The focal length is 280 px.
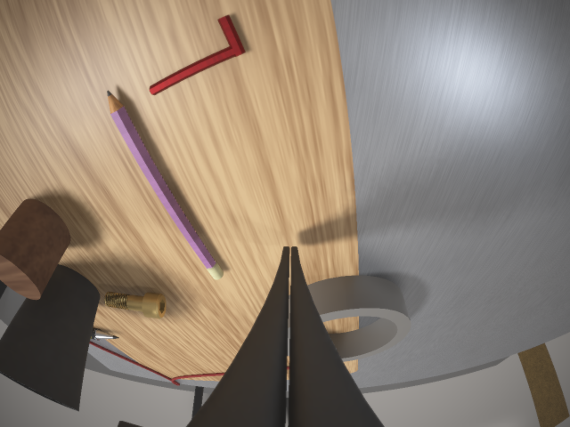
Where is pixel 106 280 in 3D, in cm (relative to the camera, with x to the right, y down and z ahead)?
(-13.3, 5.0, 17.9)

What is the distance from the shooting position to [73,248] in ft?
0.51

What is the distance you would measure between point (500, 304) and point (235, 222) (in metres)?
0.27

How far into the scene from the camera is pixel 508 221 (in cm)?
14.3

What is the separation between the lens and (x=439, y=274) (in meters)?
0.17

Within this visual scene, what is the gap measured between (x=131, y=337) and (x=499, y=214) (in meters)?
0.34

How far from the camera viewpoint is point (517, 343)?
337 mm

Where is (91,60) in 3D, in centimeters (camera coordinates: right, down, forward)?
(-7.7, -6.1, 8.3)

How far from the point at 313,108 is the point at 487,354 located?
48.4 centimetres

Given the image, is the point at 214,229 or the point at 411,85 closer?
the point at 411,85

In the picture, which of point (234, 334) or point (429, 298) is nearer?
point (429, 298)

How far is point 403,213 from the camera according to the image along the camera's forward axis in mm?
138

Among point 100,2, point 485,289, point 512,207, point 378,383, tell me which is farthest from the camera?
point 378,383

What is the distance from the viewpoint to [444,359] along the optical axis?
0.32m

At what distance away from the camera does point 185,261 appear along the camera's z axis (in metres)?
0.16

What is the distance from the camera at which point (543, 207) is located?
13.5 cm

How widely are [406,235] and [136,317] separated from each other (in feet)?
0.73
